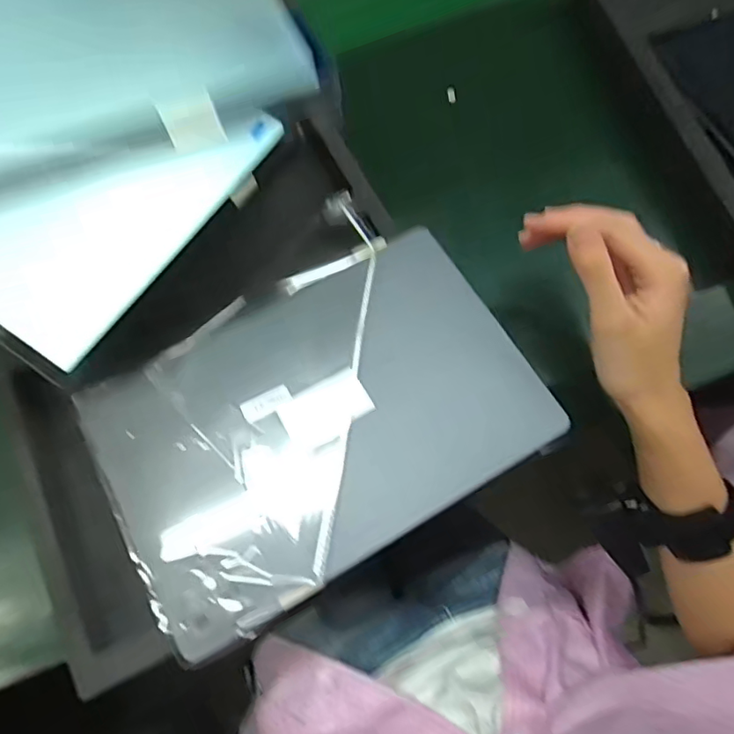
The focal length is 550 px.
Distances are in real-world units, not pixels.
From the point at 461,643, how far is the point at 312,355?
264mm

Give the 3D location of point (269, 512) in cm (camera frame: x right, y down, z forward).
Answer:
(-5.6, 8.3, 31.5)

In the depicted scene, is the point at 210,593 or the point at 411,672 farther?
the point at 411,672

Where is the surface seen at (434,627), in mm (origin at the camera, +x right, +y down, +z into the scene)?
(56, 216, 458)

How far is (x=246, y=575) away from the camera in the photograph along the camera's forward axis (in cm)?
30.3

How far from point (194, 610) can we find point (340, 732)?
192 mm

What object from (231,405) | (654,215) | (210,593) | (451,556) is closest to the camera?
(210,593)

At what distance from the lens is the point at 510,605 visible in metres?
0.461

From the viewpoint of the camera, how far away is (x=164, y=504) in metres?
0.317

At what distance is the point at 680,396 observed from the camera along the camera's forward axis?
1.077 feet

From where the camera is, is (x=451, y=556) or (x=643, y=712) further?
(x=451, y=556)

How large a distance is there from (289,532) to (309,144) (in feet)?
0.964

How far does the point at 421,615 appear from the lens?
474mm

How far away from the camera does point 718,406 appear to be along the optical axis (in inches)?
22.46

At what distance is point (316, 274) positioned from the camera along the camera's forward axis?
37.5 centimetres

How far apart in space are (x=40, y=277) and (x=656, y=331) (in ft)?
1.329

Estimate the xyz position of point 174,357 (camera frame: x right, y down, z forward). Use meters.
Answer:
(-0.121, -0.006, 0.348)

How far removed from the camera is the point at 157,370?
0.345 metres

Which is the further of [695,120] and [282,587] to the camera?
[695,120]

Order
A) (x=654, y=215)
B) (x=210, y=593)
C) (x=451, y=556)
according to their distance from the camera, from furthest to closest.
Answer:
(x=451, y=556), (x=654, y=215), (x=210, y=593)

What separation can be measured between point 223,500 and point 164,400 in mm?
73

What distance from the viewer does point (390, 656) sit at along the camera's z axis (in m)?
0.443

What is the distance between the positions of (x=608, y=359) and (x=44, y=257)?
39.0 cm
